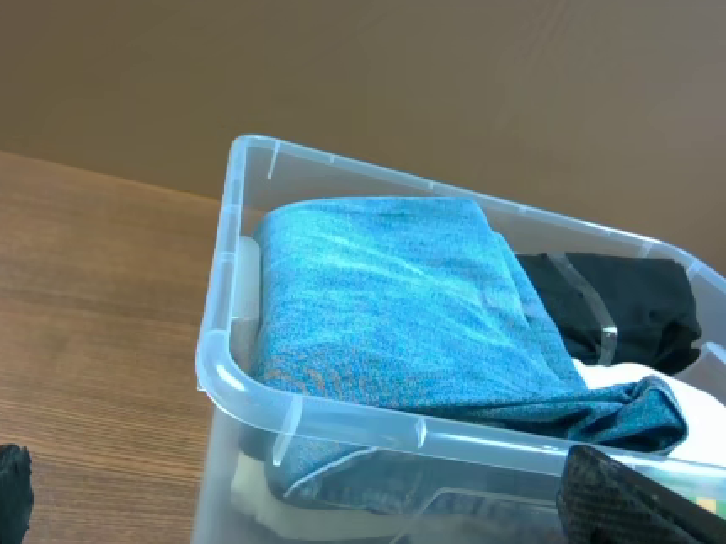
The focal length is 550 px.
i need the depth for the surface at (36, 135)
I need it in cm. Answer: 52.3 cm
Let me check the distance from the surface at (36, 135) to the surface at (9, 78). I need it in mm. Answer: 58 mm
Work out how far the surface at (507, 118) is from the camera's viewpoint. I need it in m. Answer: 0.606 m
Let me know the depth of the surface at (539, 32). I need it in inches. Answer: 22.1 in
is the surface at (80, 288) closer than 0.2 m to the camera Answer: no
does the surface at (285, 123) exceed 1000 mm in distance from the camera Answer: no
